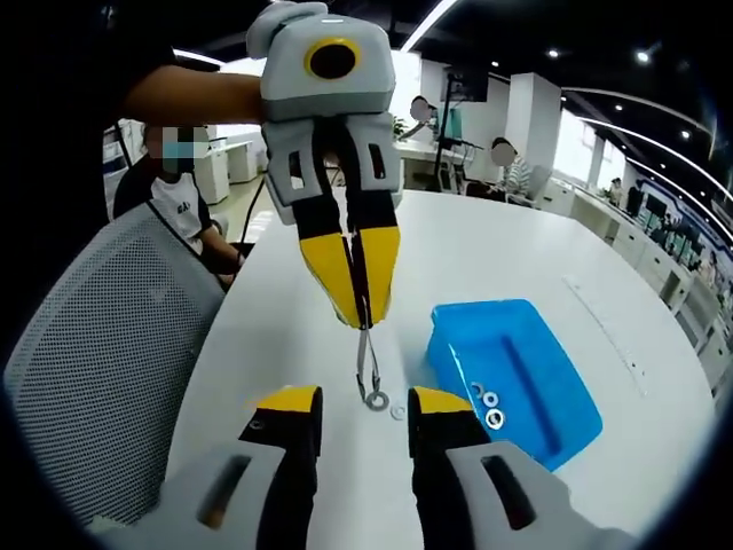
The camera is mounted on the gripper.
### How far does the small washer @ 375,399 lie from the point of view of this shot, in cm?
I'd say 18.7 cm.

### Compare pixel 291,199 with the loose washer @ 397,408: which one is closer to the camera?
That would be pixel 291,199.

### Estimate how far the loose washer @ 397,408 lies from the small washer @ 375,399 in the physical scene. Answer in cm.
Roughly 2.1 cm.

### How far is pixel 529,330 from where the picture was taken, in cm?
Roughly 21.2 cm.

